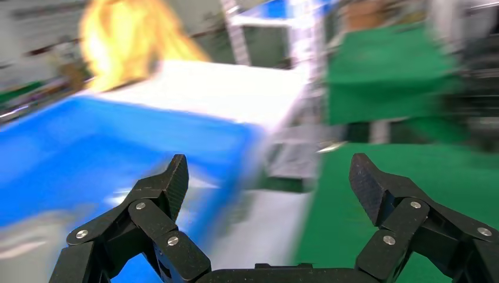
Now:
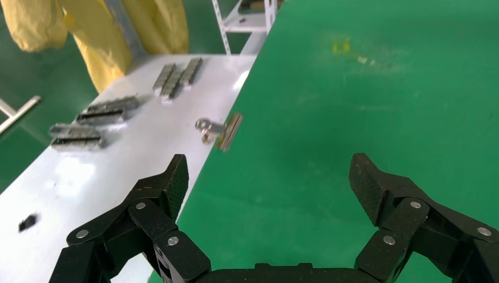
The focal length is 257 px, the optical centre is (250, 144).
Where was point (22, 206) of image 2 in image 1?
out of view
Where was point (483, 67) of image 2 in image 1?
out of view
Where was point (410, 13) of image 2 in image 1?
[465, 183]
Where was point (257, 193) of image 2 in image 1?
out of view
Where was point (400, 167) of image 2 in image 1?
out of view
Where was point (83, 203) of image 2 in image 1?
out of view
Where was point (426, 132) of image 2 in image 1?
out of view
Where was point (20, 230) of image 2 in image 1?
out of view
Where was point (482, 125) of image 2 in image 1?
out of view
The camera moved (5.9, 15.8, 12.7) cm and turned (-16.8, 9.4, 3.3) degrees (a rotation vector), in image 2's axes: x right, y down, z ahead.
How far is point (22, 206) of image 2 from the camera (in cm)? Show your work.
In image 1: out of view, so can't triangulate
Depth by eye ≈ 49.6 cm
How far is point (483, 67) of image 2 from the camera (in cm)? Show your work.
In image 1: out of view, so can't triangulate
Depth by eye ≈ 40.8 cm
